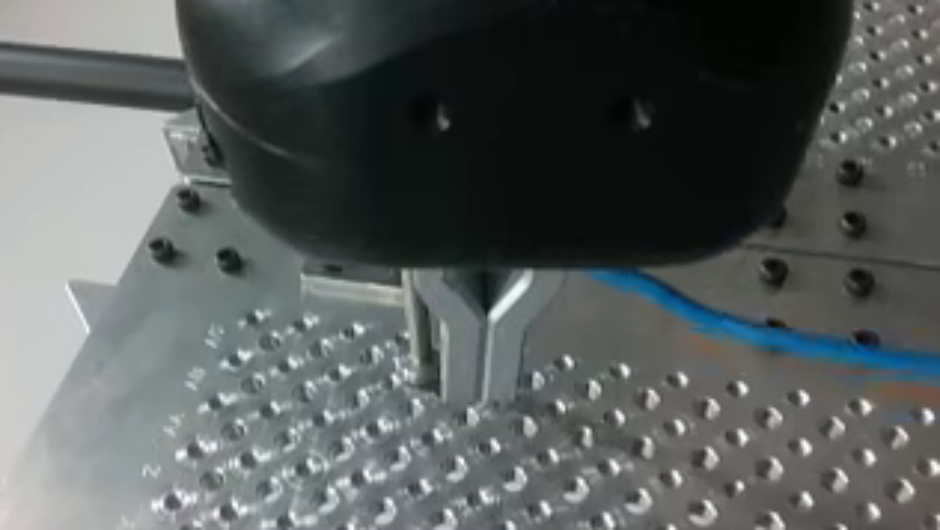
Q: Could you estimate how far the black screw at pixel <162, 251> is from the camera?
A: about 0.371 m
